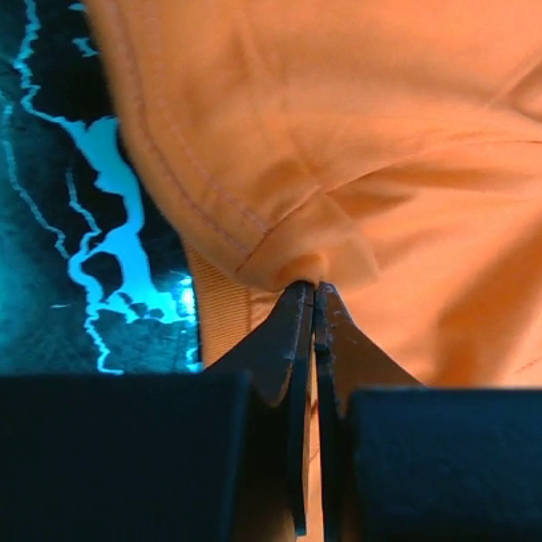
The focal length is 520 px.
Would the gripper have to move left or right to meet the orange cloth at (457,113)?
Right.
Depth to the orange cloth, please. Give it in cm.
Approximately 16.5 cm.
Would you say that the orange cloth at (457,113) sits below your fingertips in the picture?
No.
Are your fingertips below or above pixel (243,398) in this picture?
Above.
